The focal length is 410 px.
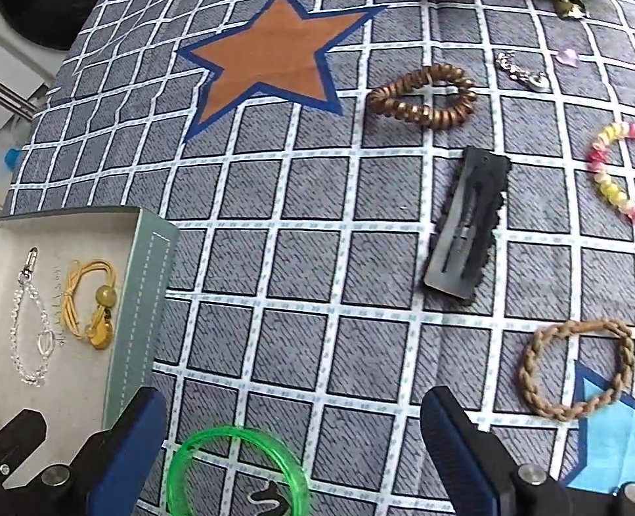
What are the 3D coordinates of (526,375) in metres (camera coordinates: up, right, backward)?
(-0.050, 0.093, -0.156)

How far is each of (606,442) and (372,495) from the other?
11.8 cm

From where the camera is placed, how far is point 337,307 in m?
0.196

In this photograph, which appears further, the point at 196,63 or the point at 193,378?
the point at 196,63

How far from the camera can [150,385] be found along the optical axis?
0.695 ft

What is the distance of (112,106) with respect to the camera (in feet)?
0.986

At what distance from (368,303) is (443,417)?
0.100 meters

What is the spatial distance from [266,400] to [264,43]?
243 millimetres

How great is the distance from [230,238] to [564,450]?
207 millimetres

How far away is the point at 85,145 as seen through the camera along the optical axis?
300mm

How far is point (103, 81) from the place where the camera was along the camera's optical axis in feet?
1.025

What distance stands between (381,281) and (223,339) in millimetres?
88

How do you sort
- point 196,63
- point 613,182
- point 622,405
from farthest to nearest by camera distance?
point 196,63
point 613,182
point 622,405

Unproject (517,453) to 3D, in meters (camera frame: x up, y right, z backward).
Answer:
(-0.086, 0.092, -0.151)

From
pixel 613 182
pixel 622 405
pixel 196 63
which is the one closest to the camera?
pixel 622 405

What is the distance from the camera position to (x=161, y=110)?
0.276 m

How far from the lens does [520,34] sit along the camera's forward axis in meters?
0.214

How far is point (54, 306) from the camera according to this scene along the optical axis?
0.813ft

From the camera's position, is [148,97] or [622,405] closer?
[622,405]

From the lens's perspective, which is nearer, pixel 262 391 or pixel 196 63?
pixel 262 391

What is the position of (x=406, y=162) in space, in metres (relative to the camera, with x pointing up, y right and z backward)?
(0.051, 0.047, -0.208)

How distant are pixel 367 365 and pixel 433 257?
6.0cm

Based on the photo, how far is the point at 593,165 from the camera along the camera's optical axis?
0.575 ft
